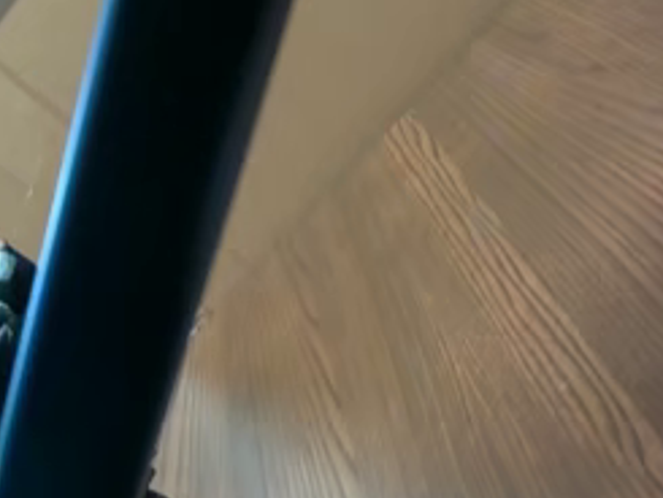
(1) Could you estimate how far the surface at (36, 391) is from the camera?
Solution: 6.3 cm
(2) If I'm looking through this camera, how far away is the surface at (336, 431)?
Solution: 64.0 cm
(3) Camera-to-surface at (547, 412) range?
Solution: 50.3 cm
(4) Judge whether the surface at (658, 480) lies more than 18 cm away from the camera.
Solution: yep
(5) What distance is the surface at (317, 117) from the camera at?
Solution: 89.6 cm
